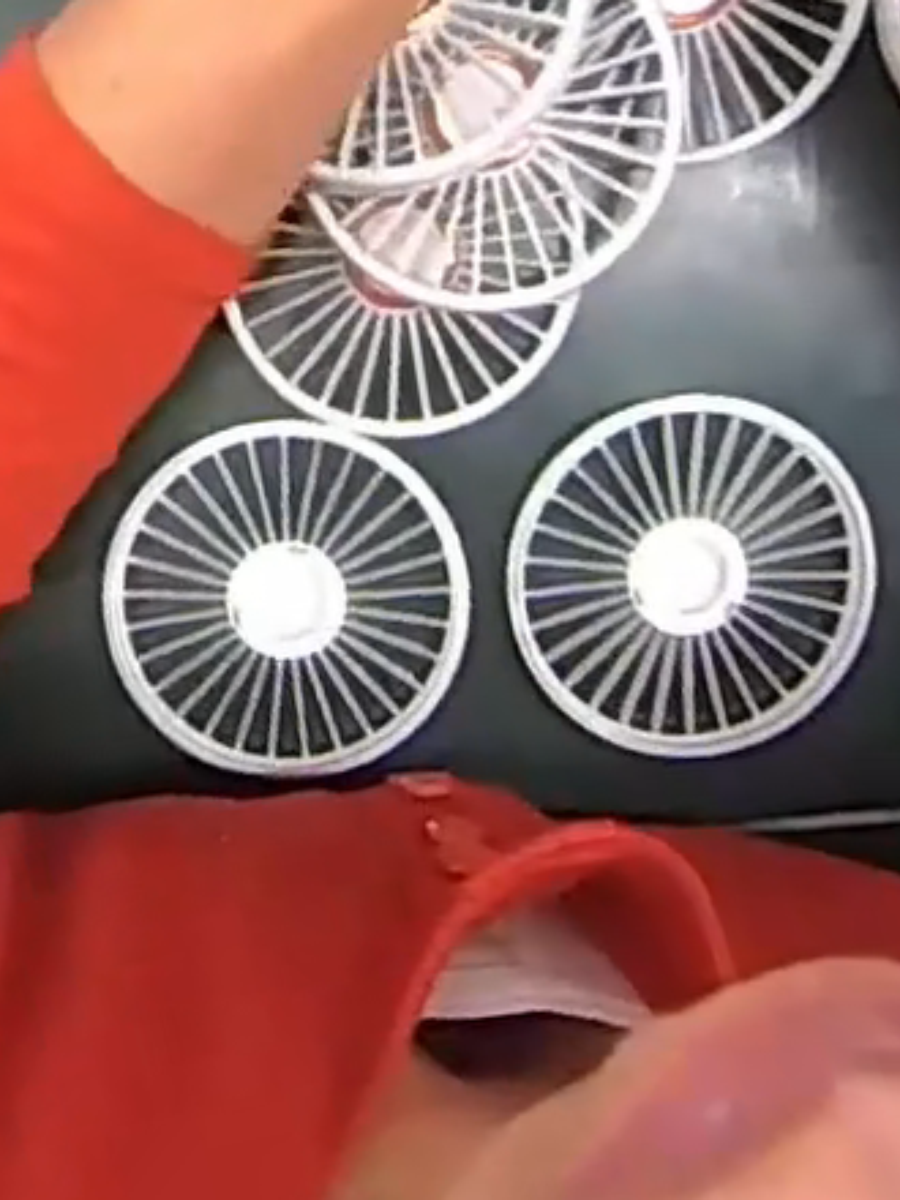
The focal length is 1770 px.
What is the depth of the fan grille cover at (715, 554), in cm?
44.3
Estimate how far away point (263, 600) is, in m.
0.441
